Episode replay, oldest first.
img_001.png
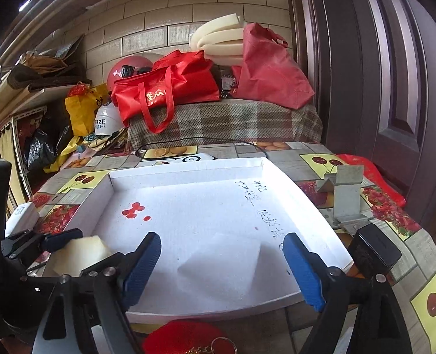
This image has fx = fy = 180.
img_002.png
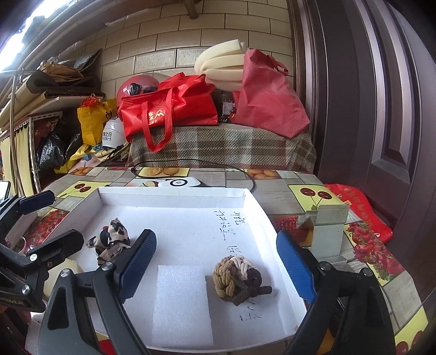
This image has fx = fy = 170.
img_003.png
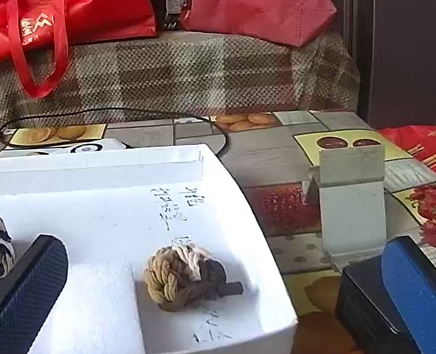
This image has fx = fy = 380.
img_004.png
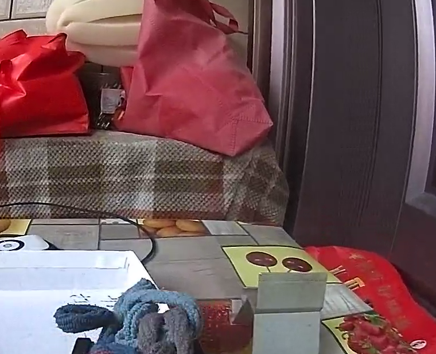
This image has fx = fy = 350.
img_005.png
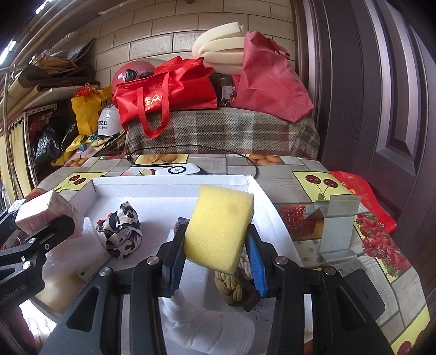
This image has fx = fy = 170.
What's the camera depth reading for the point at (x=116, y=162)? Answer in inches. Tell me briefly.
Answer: Around 17 inches.
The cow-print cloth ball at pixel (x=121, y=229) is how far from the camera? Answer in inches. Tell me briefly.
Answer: That's 6 inches.
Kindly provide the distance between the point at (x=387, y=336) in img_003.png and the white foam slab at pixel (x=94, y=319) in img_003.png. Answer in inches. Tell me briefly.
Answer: Around 6 inches.
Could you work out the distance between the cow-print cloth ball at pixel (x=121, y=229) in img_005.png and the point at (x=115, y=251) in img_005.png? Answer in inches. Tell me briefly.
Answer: ~1 inch
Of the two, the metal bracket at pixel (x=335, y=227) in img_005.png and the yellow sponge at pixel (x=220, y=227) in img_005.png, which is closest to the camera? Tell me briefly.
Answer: Should be the yellow sponge.
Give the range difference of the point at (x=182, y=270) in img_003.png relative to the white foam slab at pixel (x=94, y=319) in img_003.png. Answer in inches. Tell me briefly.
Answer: The point at (x=182, y=270) in img_003.png is farther by 2 inches.
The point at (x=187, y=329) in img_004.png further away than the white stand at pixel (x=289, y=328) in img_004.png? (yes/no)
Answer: No.
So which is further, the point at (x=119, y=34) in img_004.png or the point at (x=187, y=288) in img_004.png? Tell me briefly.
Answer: The point at (x=119, y=34) in img_004.png is more distant.
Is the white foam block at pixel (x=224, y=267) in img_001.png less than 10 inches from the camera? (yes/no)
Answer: Yes.
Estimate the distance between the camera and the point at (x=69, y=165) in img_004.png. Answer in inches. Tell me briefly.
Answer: The depth is 23 inches.
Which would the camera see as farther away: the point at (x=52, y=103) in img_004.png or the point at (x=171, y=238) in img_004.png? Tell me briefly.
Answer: It's the point at (x=52, y=103) in img_004.png.
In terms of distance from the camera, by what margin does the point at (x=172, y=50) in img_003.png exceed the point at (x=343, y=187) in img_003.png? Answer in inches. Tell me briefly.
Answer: 14 inches more distance.
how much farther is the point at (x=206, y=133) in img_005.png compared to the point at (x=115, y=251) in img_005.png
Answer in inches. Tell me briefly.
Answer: 16 inches behind.
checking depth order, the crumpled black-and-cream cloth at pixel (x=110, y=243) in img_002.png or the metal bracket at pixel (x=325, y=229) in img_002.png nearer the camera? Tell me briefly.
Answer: The crumpled black-and-cream cloth is the nearer one.
